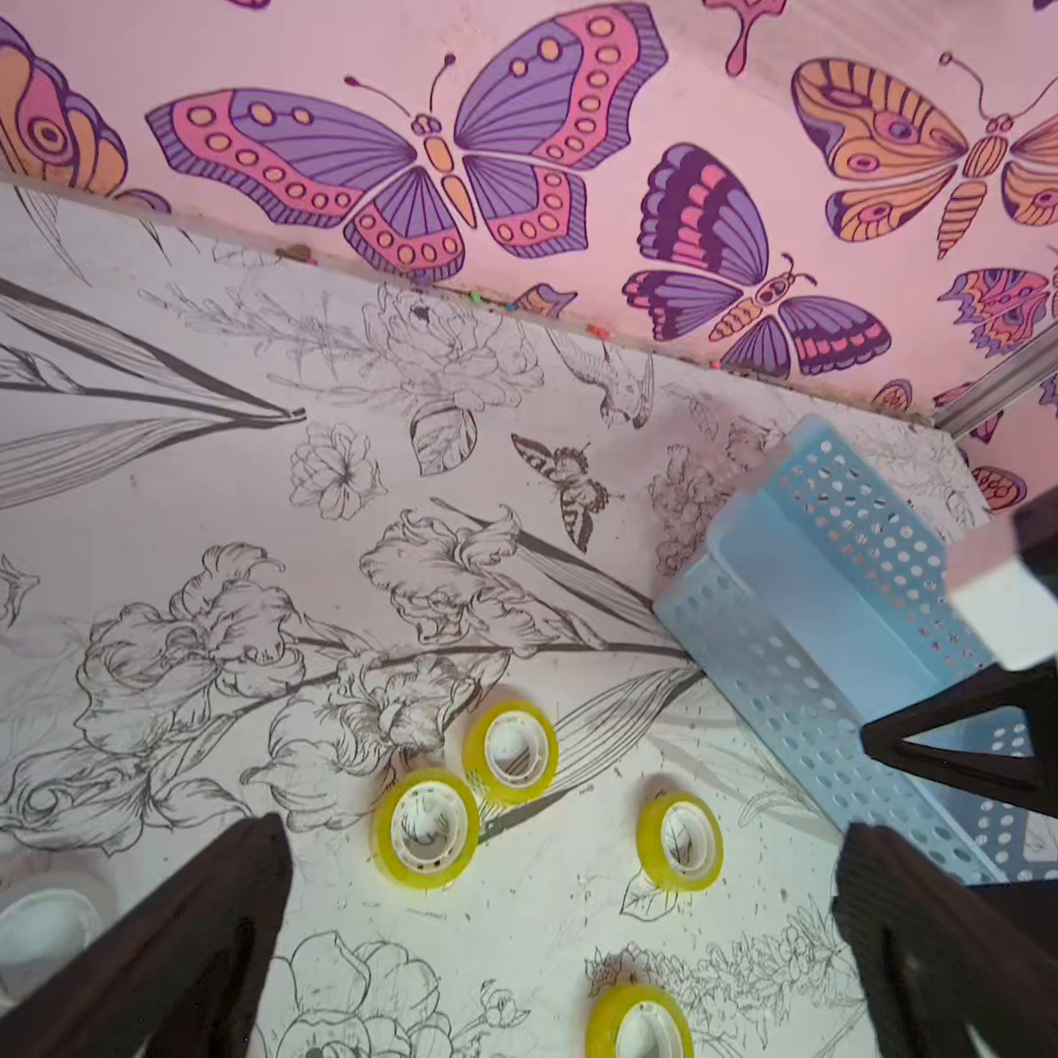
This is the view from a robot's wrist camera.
If sunlight bounced off a mirror at the small yellow tape roll near [428, 809] and landed on the big yellow tape roll near [638, 1023], which way in the frame would the reflected light travel, left or right?
(A) left (B) right
(B) right

For someone facing the camera, would it be right to tell them the big yellow tape roll near [638, 1023] is on their right compared to the small yellow tape roll near [428, 809]?
(A) no (B) yes
(A) no

